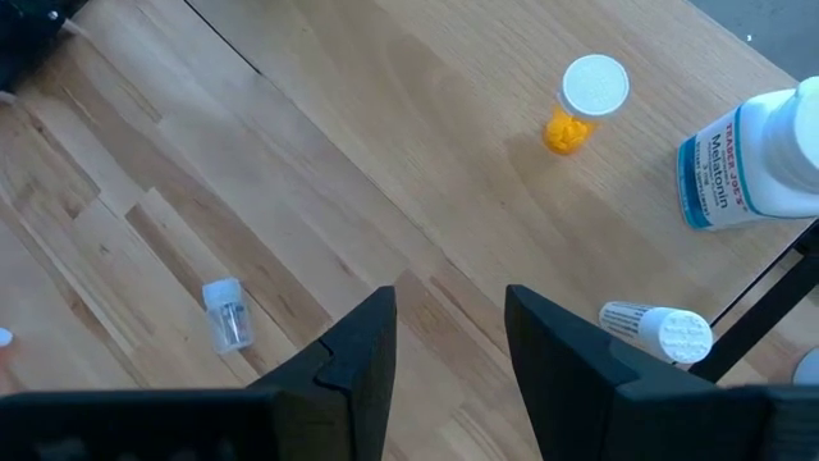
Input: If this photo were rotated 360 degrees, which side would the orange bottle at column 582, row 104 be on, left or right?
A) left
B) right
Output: B)
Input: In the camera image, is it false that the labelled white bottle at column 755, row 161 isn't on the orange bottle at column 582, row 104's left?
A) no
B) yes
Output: A)
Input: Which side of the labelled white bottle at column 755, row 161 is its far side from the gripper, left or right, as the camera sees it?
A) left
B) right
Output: B)
